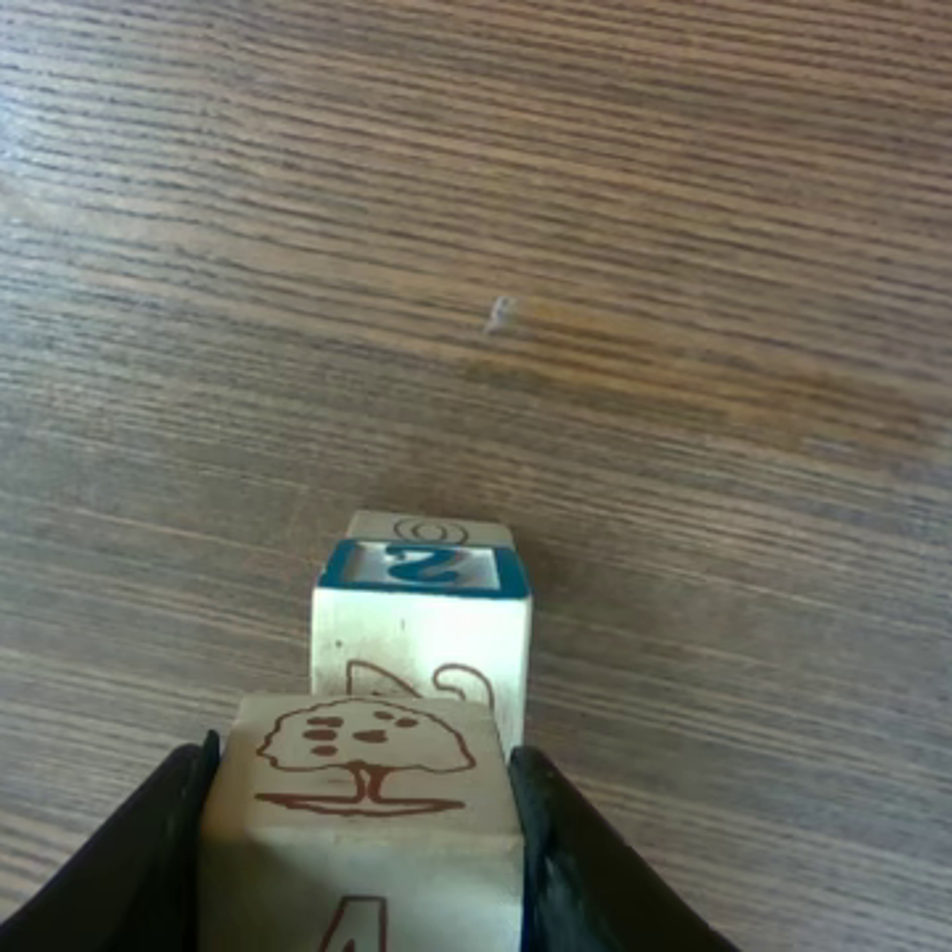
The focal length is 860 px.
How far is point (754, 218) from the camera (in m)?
0.159
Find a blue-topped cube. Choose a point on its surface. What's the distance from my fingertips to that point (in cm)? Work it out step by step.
Where the fingertips would meet: at (360, 788), depth ≈ 9.5 cm
Blue-topped cube: at (424, 609), depth ≈ 11.4 cm
Forward = object depth − fingertip depth = 11.4 − 9.5 = 1.9 cm
Right of the fingertips ≈ 0.8 cm
Down from the fingertips ≈ -1.7 cm
Distance = √(forward² + right² + down²) = √(1.9² + 0.8² + (-1.7)²) = 2.7 cm
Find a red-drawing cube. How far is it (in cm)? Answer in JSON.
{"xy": [366, 754], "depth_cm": 9.1}
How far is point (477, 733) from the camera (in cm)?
9.4
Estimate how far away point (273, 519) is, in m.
0.178
